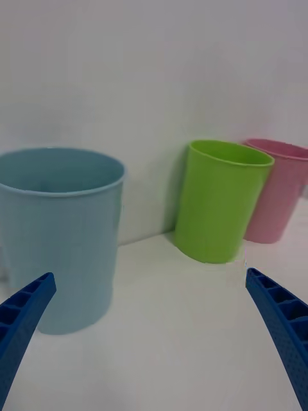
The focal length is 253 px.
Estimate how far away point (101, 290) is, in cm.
35.9
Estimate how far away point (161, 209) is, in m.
0.57
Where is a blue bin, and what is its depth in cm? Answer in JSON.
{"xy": [62, 234], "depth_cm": 27.3}
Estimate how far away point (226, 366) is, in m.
0.34
